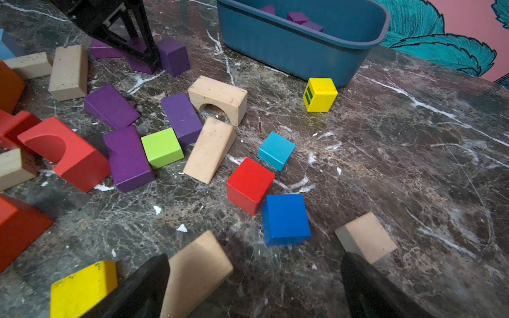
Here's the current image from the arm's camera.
- What move do the gripper fingers need, in their own frame, to reach the dark blue storage bin located at (308,53)?
Options: 7.0 cm to the right / 10.3 cm up / 20.1 cm forward | 7.0 cm to the right / 10.3 cm down / 20.1 cm forward | 7.0 cm to the left / 10.3 cm up / 20.1 cm forward | 7.0 cm to the left / 10.3 cm down / 20.1 cm forward
- 7.0 cm to the right / 10.3 cm up / 20.1 cm forward
- How far does the hand need to go straight ahead to be even with the blue cube located at (287,230)?
Options: 2.1 cm | 1.4 cm | 3.1 cm
- 3.1 cm
- the move, not forward, that aims the claw at the yellow cube located at (82,289)?
Options: 10.7 cm to the left / 2.8 cm down | 10.7 cm to the right / 2.8 cm up | 10.7 cm to the left / 2.8 cm up | 10.7 cm to the right / 2.8 cm down
- 10.7 cm to the left / 2.8 cm down
- What move do the gripper fingers need, in their own frame, to reach the purple brick located at (105,104)?
Options: 15.6 cm to the right / 5.6 cm up / 12.9 cm forward | 15.6 cm to the right / 5.6 cm down / 12.9 cm forward | 15.6 cm to the left / 5.6 cm up / 12.9 cm forward | 15.6 cm to the left / 5.6 cm down / 12.9 cm forward
- 15.6 cm to the left / 5.6 cm up / 12.9 cm forward
- what depth is the yellow cube located at (82,289) at
Options: 7.1 cm | 4.5 cm | 17.5 cm | 11.2 cm
- 11.2 cm
- In this wrist-cam shot, is the blue cube located at (287,230) on the left or the right side of the fingers?
Options: right | left
- right
